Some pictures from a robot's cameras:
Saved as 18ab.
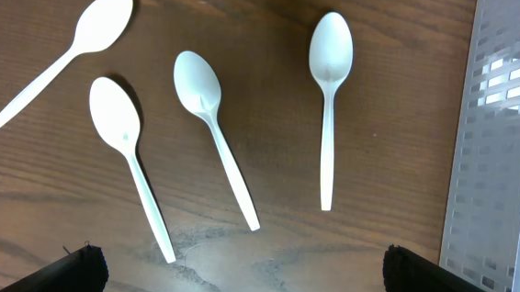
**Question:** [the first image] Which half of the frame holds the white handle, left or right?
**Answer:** Left.

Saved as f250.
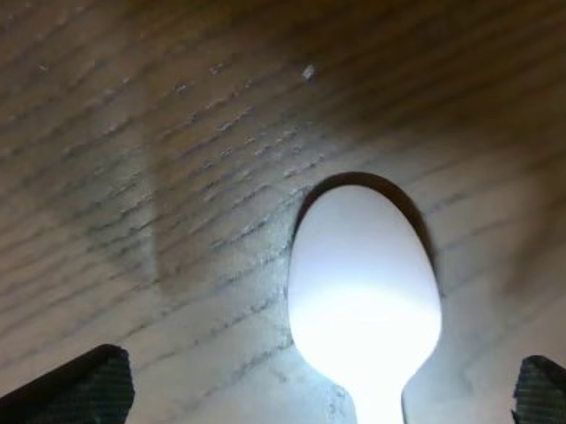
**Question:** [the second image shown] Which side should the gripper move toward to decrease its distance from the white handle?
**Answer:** Right.

